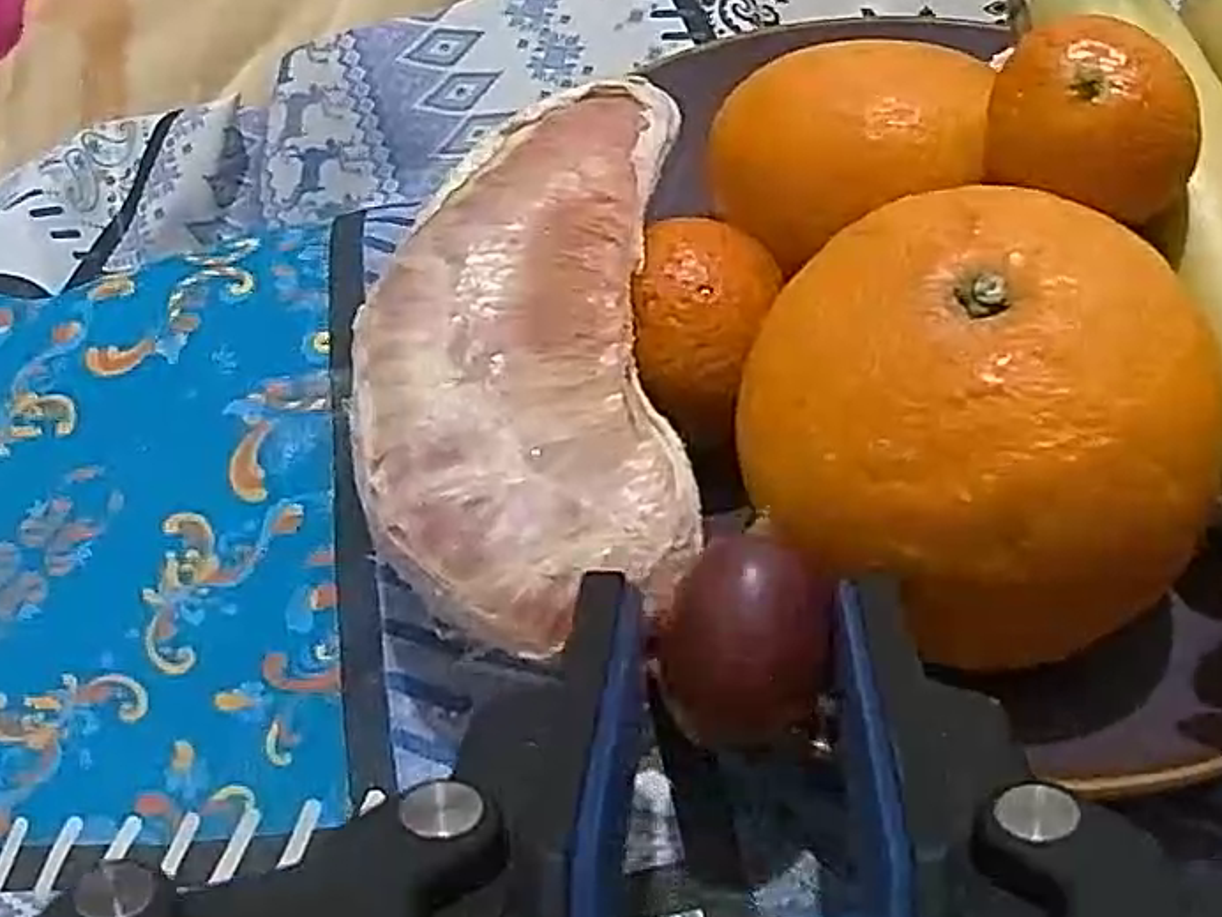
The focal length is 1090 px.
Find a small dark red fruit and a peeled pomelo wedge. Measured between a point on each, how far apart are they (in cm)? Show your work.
Small dark red fruit: at (746, 638), depth ≈ 11.8 cm
Peeled pomelo wedge: at (511, 454), depth ≈ 13.7 cm
Gap in the image plane ≈ 3.5 cm
Depth gap = 13.7 − 11.8 = 1.9 cm
Straight-line distance = √(gap in the image plane² + depth gap²) = √(3.5² + 1.9²) = 4.0 cm
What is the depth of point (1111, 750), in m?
0.13
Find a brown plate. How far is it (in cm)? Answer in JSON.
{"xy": [1187, 693], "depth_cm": 14.4}
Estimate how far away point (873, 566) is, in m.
0.12
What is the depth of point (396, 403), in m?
0.14
